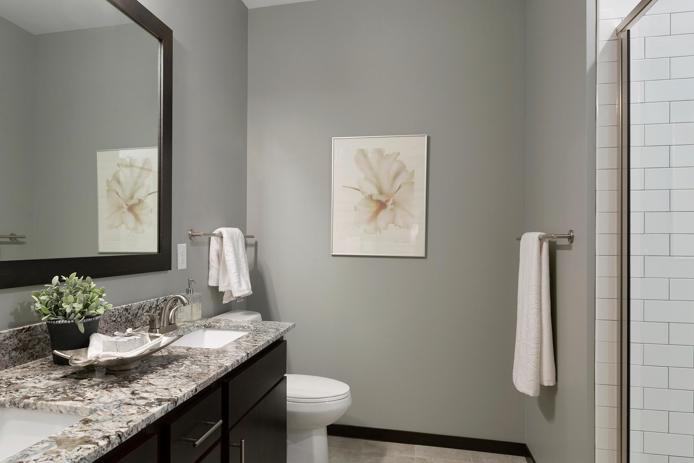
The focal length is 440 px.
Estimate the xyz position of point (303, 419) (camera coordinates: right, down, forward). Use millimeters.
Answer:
(-203, 861, 2002)

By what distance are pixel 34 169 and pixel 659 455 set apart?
2.07m

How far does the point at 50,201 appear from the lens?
127cm

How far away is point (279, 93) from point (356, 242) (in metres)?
1.03

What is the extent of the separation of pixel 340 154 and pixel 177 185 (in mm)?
1036

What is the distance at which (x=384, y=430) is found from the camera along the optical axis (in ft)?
8.48

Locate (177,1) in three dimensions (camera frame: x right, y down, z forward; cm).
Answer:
(-75, -101, 192)

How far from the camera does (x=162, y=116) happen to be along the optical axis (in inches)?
69.5

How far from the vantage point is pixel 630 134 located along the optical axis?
1.54m

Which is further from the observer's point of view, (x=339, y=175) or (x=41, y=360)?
(x=339, y=175)

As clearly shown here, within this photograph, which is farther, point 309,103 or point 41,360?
point 309,103

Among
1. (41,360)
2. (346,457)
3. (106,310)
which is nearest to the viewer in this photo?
(41,360)

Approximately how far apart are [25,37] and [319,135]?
1649mm

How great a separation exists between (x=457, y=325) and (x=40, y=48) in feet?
7.38

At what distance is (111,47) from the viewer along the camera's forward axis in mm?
1530

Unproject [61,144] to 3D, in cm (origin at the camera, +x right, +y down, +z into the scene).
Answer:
(-88, -27, 131)

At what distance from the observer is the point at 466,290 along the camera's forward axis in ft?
8.26

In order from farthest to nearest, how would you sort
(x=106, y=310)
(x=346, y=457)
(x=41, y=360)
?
(x=346, y=457) → (x=106, y=310) → (x=41, y=360)

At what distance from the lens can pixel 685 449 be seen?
1343mm

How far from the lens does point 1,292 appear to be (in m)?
1.12

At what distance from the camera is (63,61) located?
1.32m

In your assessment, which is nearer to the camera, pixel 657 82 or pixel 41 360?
pixel 41 360

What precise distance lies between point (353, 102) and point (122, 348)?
1939 mm
